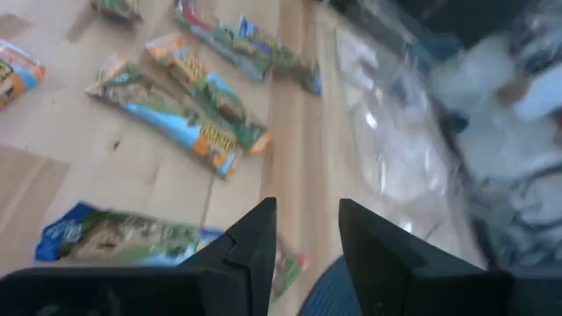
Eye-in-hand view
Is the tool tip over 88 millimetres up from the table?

Yes

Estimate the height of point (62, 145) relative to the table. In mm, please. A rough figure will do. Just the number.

0

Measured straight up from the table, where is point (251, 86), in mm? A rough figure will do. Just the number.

0

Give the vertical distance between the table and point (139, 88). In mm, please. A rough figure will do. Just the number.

16

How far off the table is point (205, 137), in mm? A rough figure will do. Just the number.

16

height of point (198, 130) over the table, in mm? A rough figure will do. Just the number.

16

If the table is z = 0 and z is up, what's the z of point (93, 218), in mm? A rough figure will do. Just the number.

16

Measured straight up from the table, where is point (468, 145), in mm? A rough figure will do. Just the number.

24

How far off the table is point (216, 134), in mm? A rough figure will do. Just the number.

16

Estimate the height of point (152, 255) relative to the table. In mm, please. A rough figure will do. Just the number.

16

